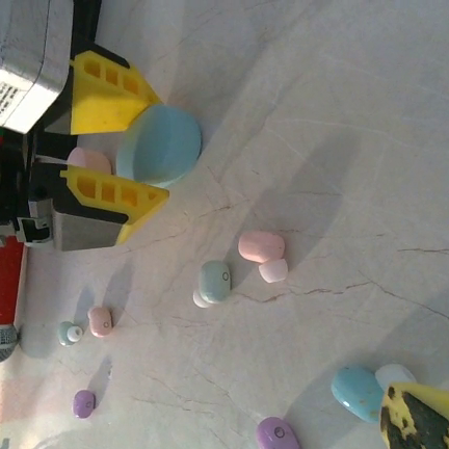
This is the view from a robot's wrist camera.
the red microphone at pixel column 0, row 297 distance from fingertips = 38.8 cm
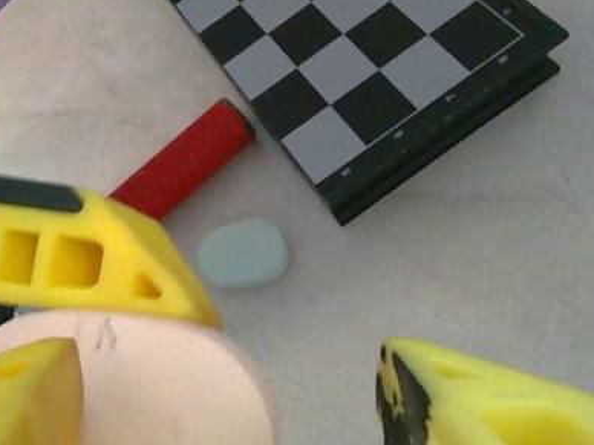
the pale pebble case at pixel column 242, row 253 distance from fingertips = 30.0 cm
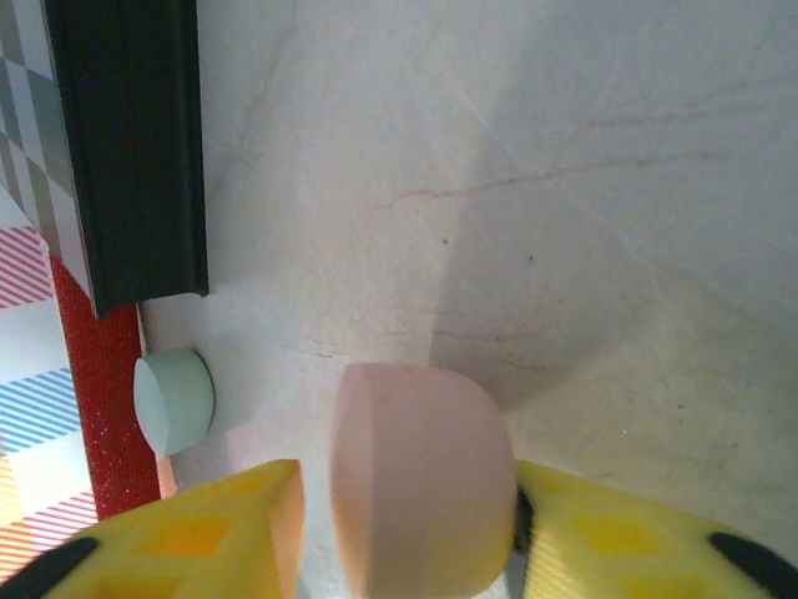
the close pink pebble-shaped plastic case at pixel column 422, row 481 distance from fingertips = 2.3 cm
